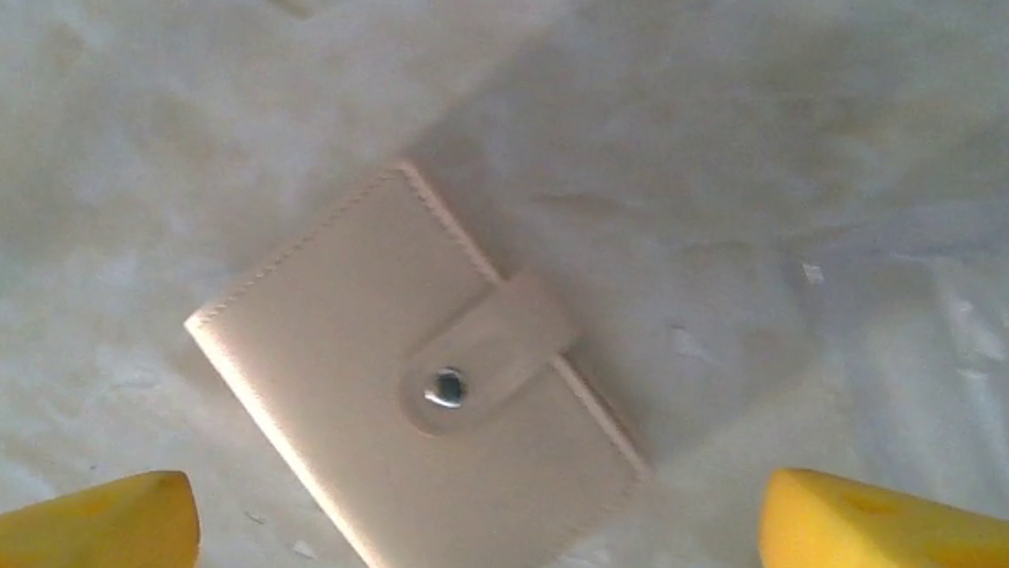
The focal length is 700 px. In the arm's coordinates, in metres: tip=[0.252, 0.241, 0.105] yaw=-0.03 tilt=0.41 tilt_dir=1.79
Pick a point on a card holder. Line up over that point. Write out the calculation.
Card holder: pixel (406, 373)
Spot straight below the gripper: (510, 367)
Gap right in the image ≈ -0.025 m
Gap up in the image ≈ -0.001 m
Image right, in the arm's axes = (cos(yaw), sin(yaw)) = (cos(-0.03), sin(-0.03)) = (1.000, -0.030)
Image up, in the arm's axes = (-sin(yaw), cos(yaw)) = (0.030, 1.000)
Move = gap right × image right + gap up × image up = -0.025 × (1.000, -0.030) + (-0.001) × (0.030, 1.000) = (-0.025, 0.000) m
New position = tip + move = (0.252, 0.241) + (-0.025, 0.000) = (0.227, 0.241) m
Length of the move = √((-0.025)² + 0.000²) = 0.025 m
Lined up already (within 0.02 m)? 0.025 ≥ 0.02, so no
